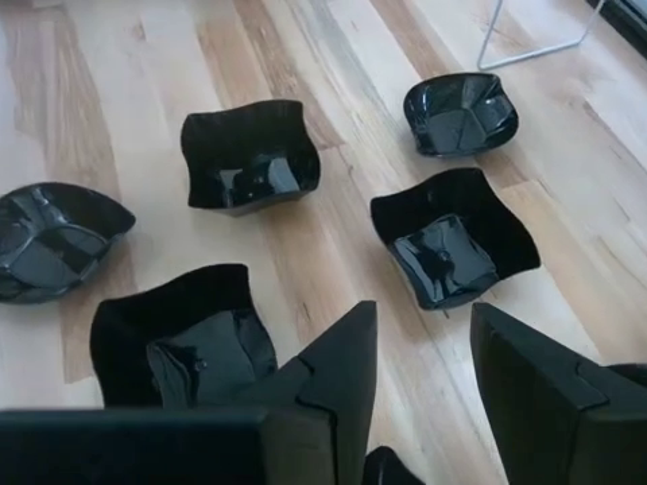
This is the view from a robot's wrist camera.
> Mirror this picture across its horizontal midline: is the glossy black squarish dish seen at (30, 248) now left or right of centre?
left
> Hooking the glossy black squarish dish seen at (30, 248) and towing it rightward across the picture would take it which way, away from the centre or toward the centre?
toward the centre
